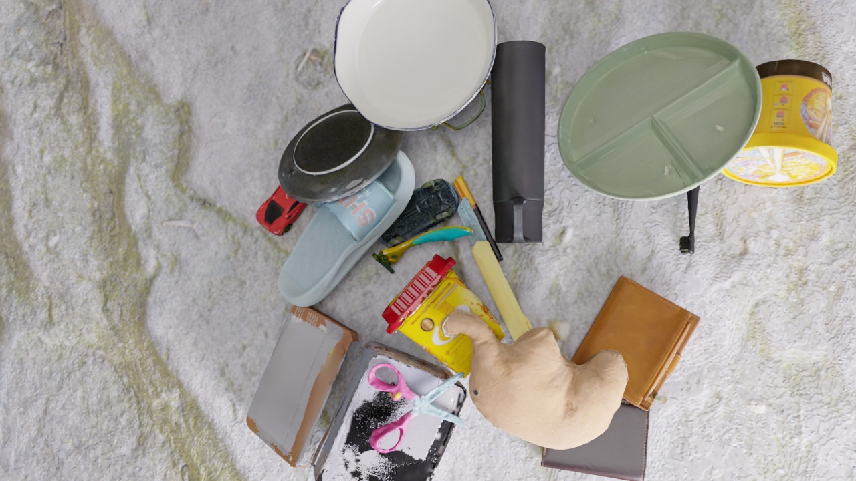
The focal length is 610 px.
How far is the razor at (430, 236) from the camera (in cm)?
78.2
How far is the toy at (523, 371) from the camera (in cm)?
68.9
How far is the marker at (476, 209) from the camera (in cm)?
79.7
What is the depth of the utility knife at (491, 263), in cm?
77.1
